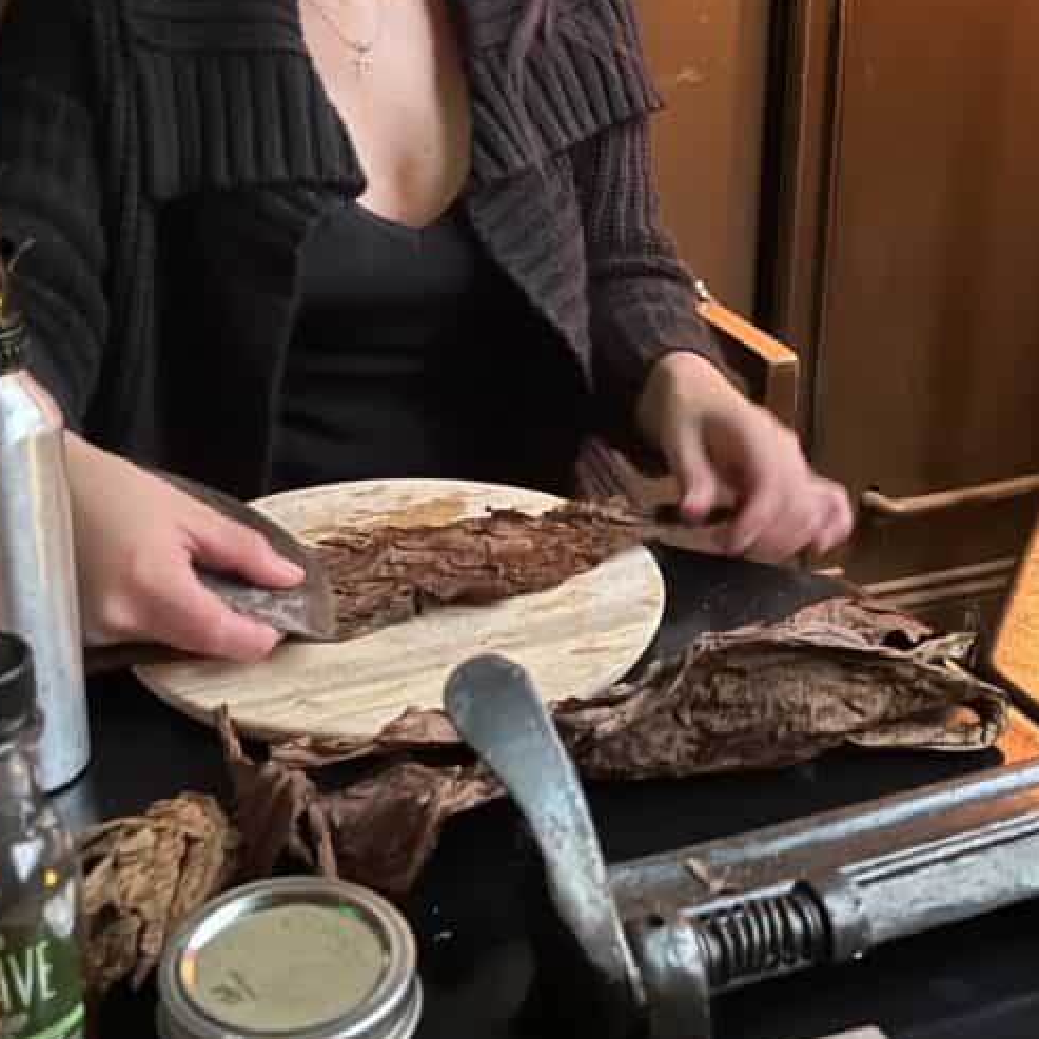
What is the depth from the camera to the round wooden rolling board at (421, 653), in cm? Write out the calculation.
Opposite edges: (132, 667), (666, 594)
Physical size across the line of sight ≈ 28.4 cm
Apparent size = √((666 - 132)² + (667 - 594)²) = 539 px
Focal length ≈ 1660 px
Distance from the camera = focal length × physical size / apparent size = 1660 × 28.4 / 539 = 87.5 cm
